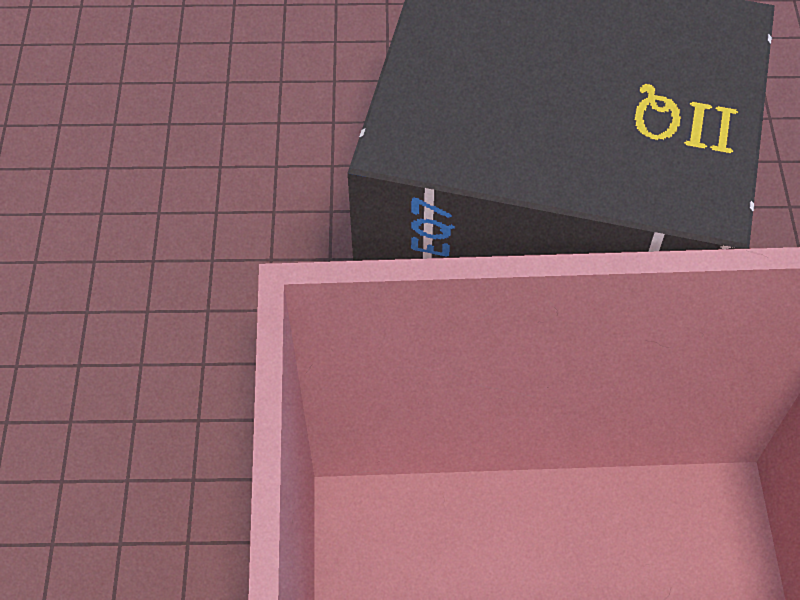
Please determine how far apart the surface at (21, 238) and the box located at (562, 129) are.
About 162 mm.
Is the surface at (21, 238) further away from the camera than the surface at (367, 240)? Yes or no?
yes
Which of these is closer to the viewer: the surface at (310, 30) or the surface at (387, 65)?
Closer: the surface at (387, 65)
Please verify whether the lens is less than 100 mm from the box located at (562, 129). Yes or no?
no
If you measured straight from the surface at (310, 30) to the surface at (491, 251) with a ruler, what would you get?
Looks like 147 mm.
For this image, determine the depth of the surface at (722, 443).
Somewhere near 276 mm.
